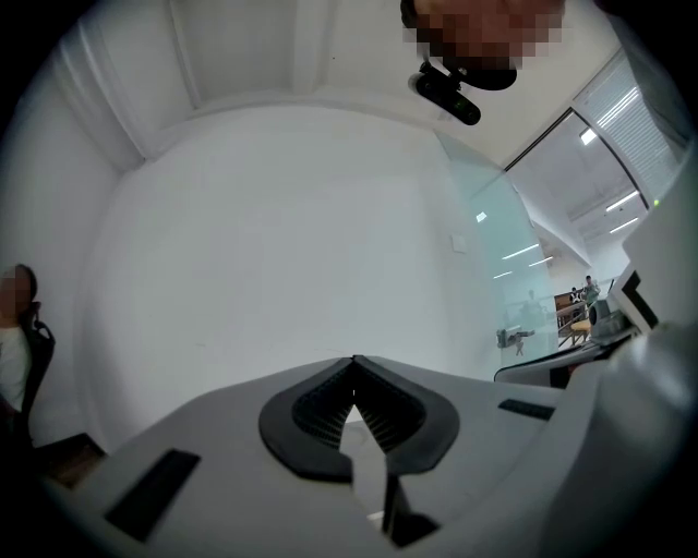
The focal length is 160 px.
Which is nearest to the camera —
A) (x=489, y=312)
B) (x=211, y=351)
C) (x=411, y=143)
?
(x=211, y=351)

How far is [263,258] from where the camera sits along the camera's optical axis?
0.524 metres

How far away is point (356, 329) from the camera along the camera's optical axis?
20.56 inches

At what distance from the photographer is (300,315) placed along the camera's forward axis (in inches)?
19.79

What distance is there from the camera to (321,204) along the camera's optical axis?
616mm

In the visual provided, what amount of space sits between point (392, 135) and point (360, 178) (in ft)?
1.750

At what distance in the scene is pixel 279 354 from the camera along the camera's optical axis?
0.460m

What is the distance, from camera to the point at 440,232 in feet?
2.276

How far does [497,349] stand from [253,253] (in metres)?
1.144

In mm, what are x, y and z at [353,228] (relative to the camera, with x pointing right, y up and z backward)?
(14, 190, -614)

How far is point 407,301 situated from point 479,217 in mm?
655

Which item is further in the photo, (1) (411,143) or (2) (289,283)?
(1) (411,143)

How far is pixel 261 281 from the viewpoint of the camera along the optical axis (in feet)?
1.657

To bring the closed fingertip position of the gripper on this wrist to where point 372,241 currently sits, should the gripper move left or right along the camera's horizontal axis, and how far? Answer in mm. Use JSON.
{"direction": "right", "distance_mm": 77}

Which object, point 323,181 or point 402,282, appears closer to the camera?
point 402,282

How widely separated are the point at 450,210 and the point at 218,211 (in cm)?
108.2

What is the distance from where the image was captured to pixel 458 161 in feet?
2.565

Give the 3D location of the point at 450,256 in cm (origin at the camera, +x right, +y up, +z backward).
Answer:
(45.3, 9.6, -67.1)

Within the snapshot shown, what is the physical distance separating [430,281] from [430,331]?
196 millimetres

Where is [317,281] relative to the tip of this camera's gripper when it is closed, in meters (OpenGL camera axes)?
(-0.115, 0.041, -0.429)

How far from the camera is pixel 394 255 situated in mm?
616

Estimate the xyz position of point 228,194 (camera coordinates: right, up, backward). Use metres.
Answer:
(-0.513, 0.353, -0.557)

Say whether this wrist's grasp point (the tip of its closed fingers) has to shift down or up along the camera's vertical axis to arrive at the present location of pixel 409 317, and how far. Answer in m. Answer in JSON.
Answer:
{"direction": "down", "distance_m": 0.090}

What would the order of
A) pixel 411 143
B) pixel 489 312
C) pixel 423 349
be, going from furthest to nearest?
pixel 411 143 > pixel 489 312 > pixel 423 349

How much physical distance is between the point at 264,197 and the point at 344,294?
0.501 meters

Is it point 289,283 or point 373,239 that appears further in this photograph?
point 373,239

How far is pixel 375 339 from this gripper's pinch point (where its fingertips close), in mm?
449
